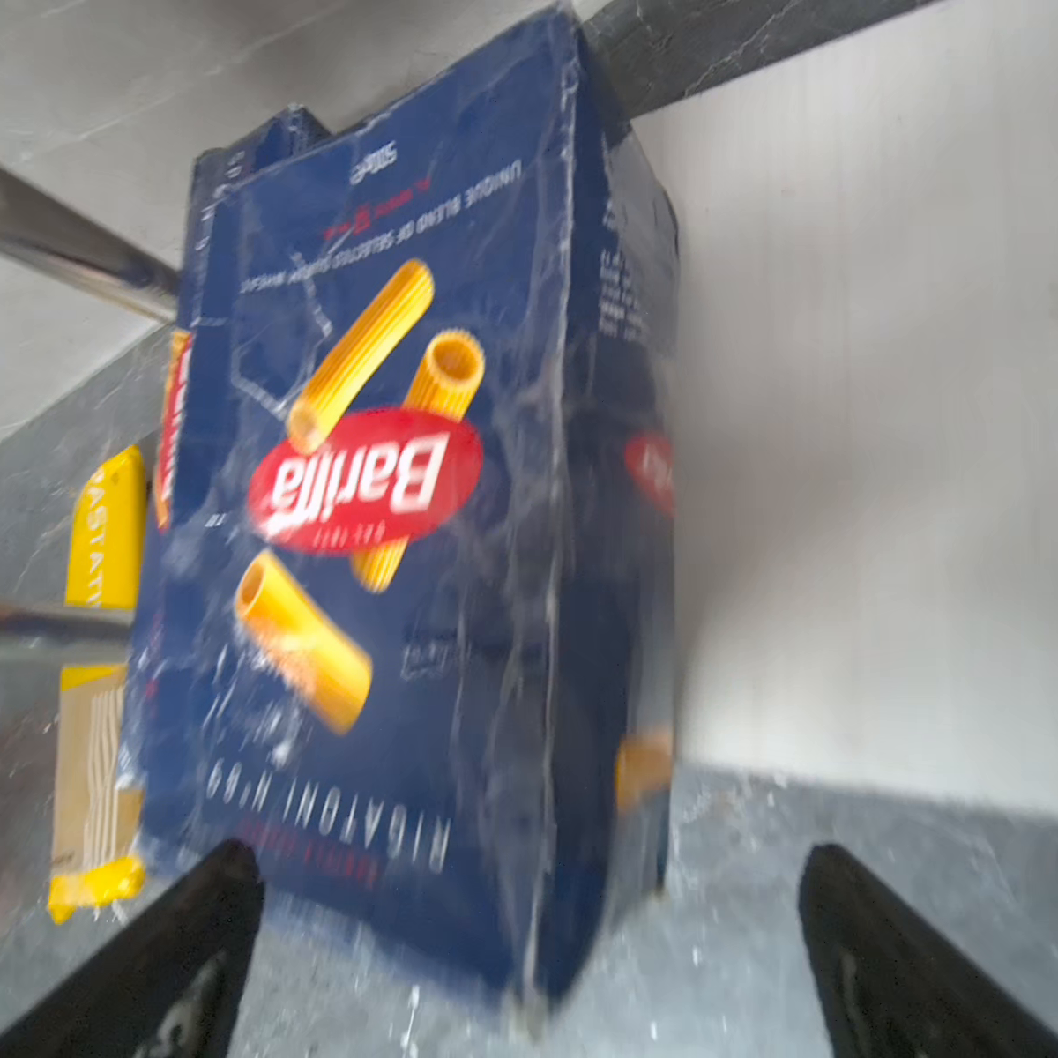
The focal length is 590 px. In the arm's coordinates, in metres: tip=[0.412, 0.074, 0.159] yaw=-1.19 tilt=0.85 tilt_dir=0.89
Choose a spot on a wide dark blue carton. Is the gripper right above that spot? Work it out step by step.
Wide dark blue carton: pixel (402, 689)
Going straight down, the gripper lands at: (568, 843)
Error right in the image ≈ -0.045 m
Error up in the image ≈ 0.025 m
Image right, in the arm's axes = (cos(yaw), sin(yaw)) = (cos(-1.19), sin(-1.19)) = (0.372, -0.928)
Image up, in the arm's axes = (-sin(yaw), cos(yaw)) = (0.928, 0.372)
Move = error right × image right + error up × image up = -0.045 × (0.372, -0.928) + 0.025 × (0.928, 0.372) = (0.006, 0.051) m
Target = tip + move = (0.412, 0.074) + (0.006, 0.051) = (0.418, 0.125) m
Distance to move = √(0.006² + 0.051²) = 0.051 m
Lined up (within 0.02 m)? 0.051 ≥ 0.02, so no
